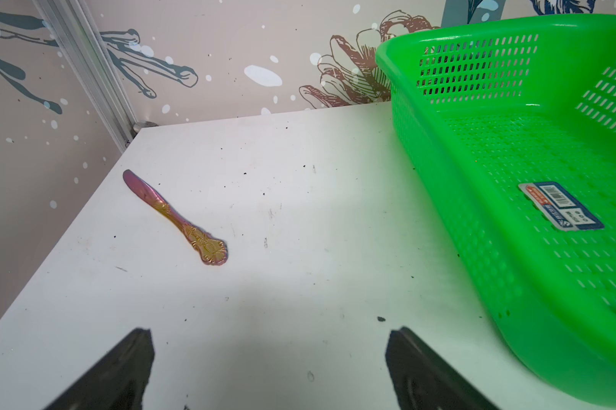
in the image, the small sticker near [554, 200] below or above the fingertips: Above.
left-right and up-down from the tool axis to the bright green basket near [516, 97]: Right 12.7 inches, up 1.5 inches.
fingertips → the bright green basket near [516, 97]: 17.2 inches.
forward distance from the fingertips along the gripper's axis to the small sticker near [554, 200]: 5.6 inches.
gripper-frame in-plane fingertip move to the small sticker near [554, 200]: Right 10.2 inches, down 1.0 inches.
